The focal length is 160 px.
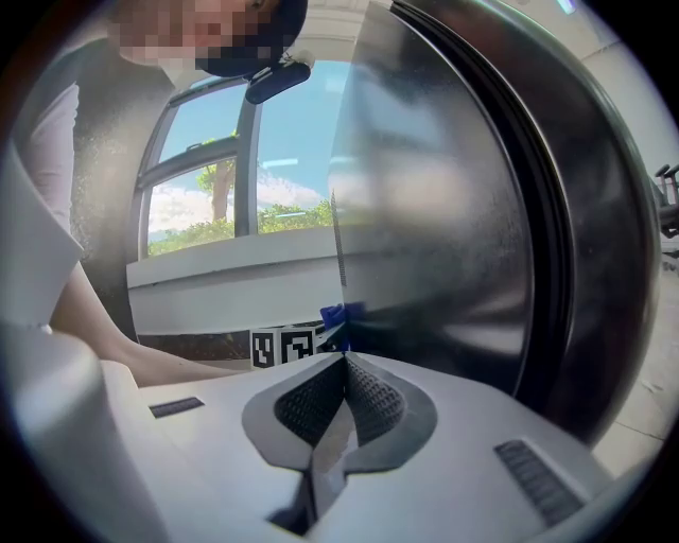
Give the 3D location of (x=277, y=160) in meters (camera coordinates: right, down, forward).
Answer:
(-0.364, -0.645, 0.782)

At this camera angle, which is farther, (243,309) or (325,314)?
(243,309)

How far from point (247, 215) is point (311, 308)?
57.0cm

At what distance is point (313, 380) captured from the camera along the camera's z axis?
0.254 ft

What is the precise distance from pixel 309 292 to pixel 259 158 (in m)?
0.850

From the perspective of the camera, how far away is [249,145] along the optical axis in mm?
680

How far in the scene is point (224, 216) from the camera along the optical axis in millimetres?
745

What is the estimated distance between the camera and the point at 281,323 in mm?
481

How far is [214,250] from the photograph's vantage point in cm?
41.8

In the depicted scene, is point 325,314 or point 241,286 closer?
point 325,314

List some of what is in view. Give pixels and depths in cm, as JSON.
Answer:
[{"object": "cloth", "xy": [333, 314], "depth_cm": 33.6}]

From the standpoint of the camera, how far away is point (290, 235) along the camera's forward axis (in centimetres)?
45.8

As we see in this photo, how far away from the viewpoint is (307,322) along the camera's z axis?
485mm

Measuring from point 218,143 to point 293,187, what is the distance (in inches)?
22.71

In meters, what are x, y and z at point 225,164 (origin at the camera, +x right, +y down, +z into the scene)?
(-0.680, -0.635, 0.722)

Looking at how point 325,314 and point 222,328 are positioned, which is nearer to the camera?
point 325,314

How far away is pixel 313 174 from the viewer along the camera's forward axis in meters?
0.835

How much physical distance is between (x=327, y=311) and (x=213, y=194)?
0.964m
